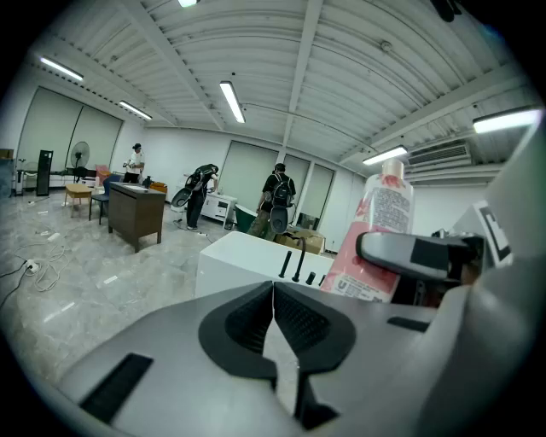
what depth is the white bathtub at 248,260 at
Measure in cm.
Depth: 94.8 cm.
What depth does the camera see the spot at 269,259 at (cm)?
That's 106.7 cm.
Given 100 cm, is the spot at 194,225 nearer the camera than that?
Nope
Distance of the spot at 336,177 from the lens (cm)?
About 383.5 cm.
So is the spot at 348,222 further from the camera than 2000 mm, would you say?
Yep
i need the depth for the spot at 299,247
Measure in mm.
The depth is 2521 mm.
